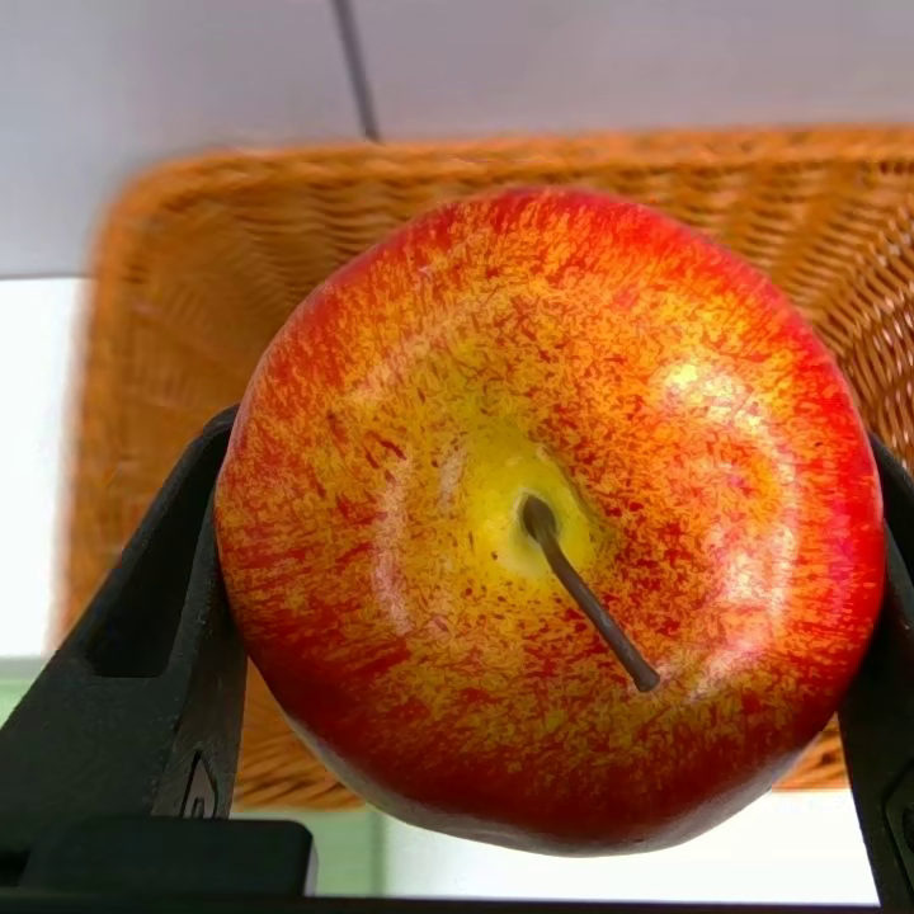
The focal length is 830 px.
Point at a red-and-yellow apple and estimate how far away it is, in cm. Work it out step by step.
Pixel: (550, 521)
Edges: (286, 711), (823, 348)
Size in the image = √((823 - 286)² + (711 - 348)²) = 648 px
Real size ≈ 6.6 cm
Depth = focal length · real size / size in the image = 830 · 6.6 / 648 = 8.5 cm
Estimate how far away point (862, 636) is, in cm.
8.1
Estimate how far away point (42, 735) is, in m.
0.070
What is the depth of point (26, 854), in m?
0.060
